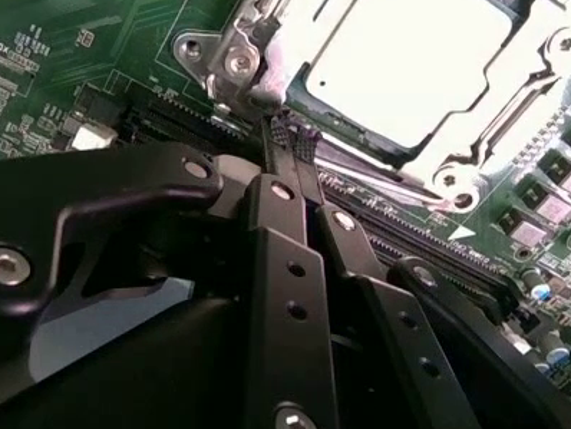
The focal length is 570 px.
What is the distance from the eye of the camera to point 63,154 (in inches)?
3.72

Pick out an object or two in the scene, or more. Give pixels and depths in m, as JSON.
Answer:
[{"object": "green circuit board", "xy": [108, 15], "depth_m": 0.140}, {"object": "cpu cover", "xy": [274, 15], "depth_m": 0.138}]

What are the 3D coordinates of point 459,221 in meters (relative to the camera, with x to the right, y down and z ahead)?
(0.054, 0.002, 0.184)

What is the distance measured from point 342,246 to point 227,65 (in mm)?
57

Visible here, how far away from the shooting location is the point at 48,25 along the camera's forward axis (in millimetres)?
140

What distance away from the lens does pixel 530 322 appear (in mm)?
187

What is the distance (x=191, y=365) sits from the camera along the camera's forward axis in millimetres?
78

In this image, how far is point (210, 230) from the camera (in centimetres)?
11.2

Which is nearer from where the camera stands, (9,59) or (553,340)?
(9,59)

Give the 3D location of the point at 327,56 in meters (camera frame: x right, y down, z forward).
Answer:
(0.011, -0.040, 0.143)

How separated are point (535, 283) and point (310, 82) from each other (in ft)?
0.338

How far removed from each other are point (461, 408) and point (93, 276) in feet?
0.213

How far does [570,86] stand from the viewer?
0.532ft

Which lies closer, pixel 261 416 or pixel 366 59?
pixel 261 416

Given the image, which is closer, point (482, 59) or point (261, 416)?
point (261, 416)

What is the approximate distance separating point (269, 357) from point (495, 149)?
0.375ft

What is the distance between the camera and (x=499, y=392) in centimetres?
10.3

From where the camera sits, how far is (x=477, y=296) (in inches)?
7.82
